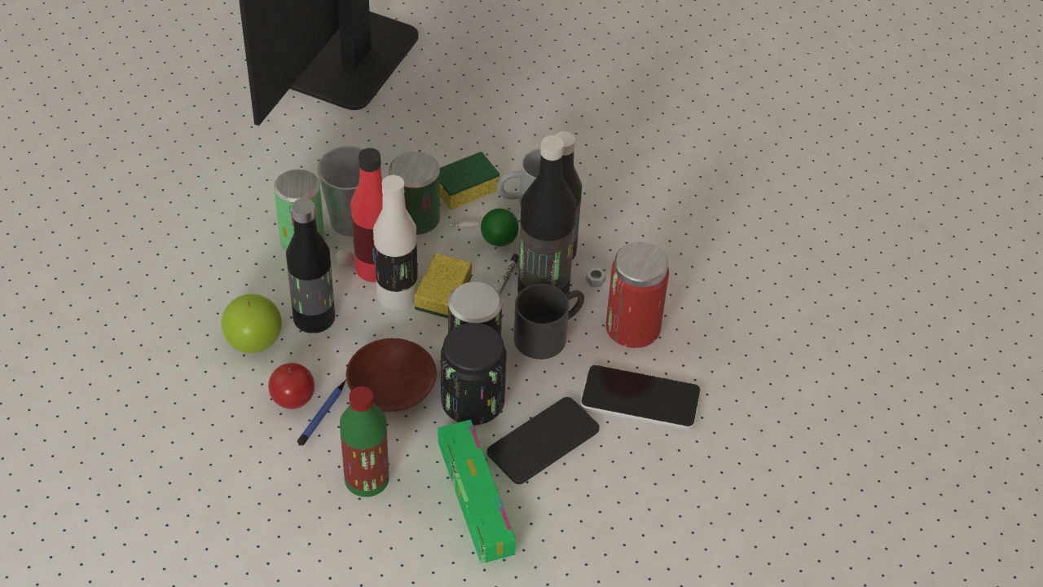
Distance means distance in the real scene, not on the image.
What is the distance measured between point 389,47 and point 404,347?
2.112 ft

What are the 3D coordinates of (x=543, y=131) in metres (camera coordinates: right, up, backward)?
(0.034, 0.256, -2.700)

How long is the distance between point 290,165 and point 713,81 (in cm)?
70.5

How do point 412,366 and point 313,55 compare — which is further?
point 313,55

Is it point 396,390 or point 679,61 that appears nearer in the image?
point 396,390

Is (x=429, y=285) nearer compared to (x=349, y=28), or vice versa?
(x=429, y=285)

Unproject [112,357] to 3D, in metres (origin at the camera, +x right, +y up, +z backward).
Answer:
(-0.573, -0.090, -2.382)

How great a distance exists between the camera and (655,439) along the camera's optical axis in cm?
232.0

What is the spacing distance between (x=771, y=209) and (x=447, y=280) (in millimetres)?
523

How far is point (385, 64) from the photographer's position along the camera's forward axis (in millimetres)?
2775

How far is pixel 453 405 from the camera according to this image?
2298 millimetres

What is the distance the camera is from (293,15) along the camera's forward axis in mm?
2550

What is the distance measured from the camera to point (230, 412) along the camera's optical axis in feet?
7.64

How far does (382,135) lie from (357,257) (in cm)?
29.6

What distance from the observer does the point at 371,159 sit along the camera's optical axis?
7.628 ft

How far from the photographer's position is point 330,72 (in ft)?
9.05

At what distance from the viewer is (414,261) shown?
239.8 cm
